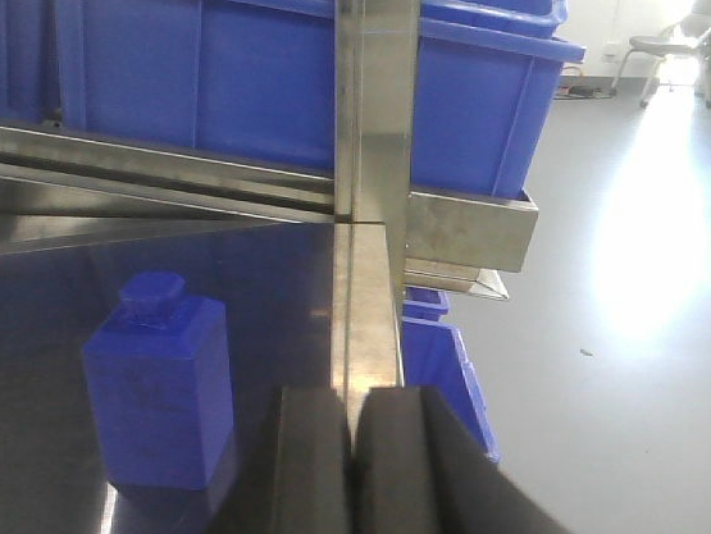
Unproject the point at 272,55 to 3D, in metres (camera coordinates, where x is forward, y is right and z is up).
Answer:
(0.556, -0.073, 0.186)

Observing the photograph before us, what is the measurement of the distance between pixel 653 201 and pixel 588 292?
3.196 feet

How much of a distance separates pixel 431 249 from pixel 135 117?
302 millimetres

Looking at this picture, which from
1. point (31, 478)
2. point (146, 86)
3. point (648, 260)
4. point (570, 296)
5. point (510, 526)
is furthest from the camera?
point (648, 260)

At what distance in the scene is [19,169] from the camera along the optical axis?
55.1cm

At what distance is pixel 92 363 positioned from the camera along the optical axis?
0.253 meters

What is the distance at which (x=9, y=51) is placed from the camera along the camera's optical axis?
60.1 centimetres

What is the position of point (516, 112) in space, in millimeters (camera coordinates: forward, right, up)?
(578, 147, 142)

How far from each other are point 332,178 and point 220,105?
122 mm

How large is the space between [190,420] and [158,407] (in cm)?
1.4

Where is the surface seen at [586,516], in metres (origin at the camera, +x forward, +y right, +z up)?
(1.280, 0.459, -0.499)

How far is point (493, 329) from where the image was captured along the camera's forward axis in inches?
73.78

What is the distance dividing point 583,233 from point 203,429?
242.5cm

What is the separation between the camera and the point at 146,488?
27.5cm

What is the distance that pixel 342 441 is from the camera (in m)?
0.096

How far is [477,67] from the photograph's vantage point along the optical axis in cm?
56.0

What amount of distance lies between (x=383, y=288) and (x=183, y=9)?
0.306 meters

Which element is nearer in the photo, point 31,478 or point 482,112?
point 31,478

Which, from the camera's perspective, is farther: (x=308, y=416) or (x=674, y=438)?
(x=674, y=438)

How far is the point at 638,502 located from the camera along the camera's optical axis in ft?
4.248

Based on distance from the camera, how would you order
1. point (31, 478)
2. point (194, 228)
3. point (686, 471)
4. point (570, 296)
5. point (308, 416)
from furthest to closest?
point (570, 296) > point (686, 471) > point (194, 228) > point (31, 478) > point (308, 416)

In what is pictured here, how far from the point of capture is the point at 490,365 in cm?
171.2

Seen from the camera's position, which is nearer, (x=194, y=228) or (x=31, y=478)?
(x=31, y=478)
